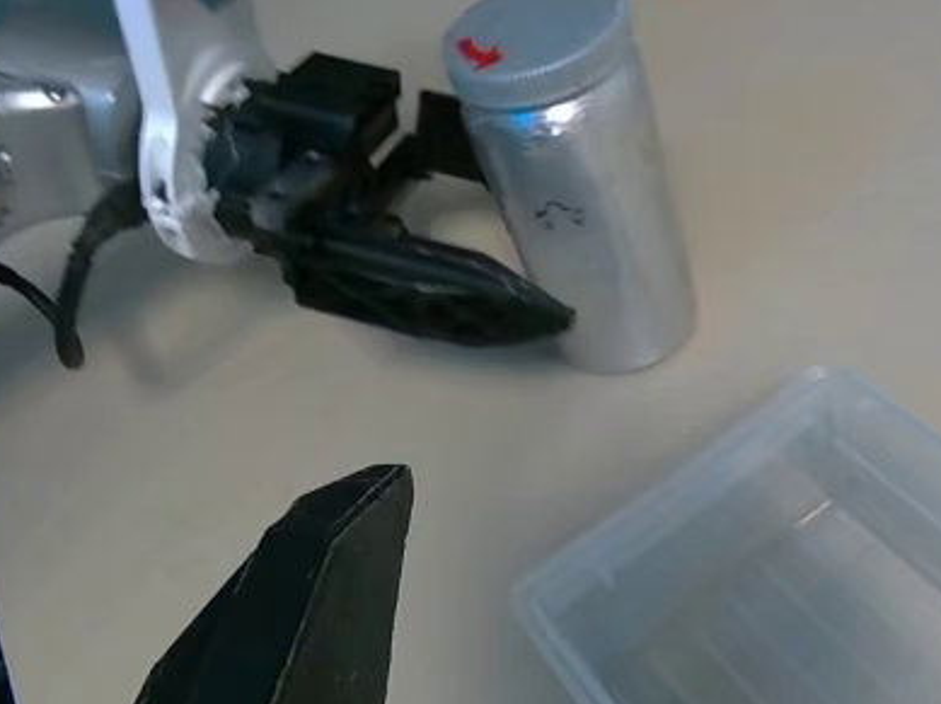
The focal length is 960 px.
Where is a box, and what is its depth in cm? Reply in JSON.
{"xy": [782, 637], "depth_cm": 24.1}
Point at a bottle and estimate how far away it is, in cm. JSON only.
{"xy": [579, 180], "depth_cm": 25.6}
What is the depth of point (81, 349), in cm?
36.6
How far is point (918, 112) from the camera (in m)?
0.369
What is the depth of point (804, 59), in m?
0.413
